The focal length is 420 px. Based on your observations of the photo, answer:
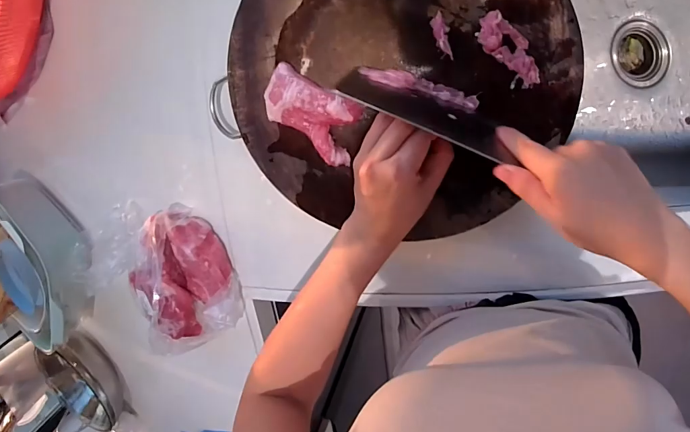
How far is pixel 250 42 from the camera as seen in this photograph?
378 mm

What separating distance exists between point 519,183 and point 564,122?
0.12 m

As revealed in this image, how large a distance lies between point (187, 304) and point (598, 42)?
713mm

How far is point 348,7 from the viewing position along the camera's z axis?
34.0cm

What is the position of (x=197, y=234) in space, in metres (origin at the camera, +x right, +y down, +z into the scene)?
(-0.183, 0.025, 0.492)

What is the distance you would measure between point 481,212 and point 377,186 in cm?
11.7

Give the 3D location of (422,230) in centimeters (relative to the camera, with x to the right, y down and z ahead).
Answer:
(7.7, 1.4, 40.6)

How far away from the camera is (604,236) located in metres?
0.23

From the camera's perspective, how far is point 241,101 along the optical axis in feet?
1.32

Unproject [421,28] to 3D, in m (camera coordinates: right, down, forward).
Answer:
(0.065, -0.164, 0.332)

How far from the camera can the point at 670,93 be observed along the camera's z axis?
489 millimetres

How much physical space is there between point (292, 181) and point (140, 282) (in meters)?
0.26

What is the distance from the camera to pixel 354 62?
0.36 metres

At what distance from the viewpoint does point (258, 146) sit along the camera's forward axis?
413 millimetres

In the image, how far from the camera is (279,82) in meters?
0.37

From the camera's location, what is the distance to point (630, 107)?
51.8 centimetres
